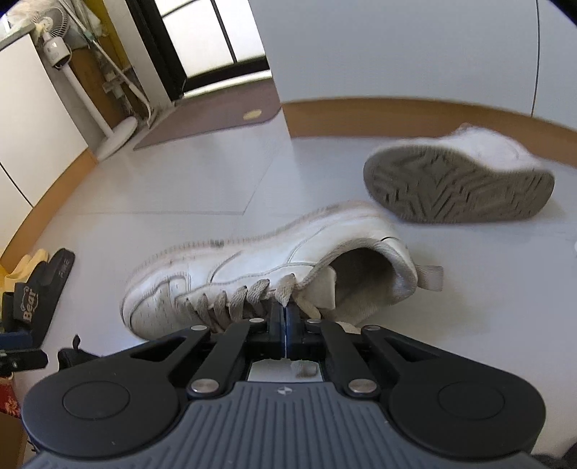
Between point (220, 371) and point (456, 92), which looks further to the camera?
point (456, 92)

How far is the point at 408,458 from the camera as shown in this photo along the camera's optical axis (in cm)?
3.4

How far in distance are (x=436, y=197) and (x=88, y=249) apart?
0.700 meters

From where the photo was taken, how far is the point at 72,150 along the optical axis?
792 millimetres

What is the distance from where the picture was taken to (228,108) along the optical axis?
0.796 m

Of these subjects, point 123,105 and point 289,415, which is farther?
point 123,105

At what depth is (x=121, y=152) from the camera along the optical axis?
2.965 ft

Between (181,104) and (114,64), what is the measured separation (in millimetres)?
411

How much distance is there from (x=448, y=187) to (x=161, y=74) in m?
1.252

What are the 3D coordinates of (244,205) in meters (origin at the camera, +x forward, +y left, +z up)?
(0.440, 0.071, 0.068)

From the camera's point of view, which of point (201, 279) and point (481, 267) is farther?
point (481, 267)

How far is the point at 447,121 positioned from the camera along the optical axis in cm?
38.1

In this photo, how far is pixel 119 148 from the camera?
3.090 feet

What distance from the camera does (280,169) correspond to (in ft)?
1.576

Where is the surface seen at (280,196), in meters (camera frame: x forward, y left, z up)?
(0.431, 0.010, 0.082)

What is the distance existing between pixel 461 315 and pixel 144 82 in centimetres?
145.1

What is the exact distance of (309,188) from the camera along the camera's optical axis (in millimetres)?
425

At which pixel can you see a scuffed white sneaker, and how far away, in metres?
(252, 267), 0.178 metres
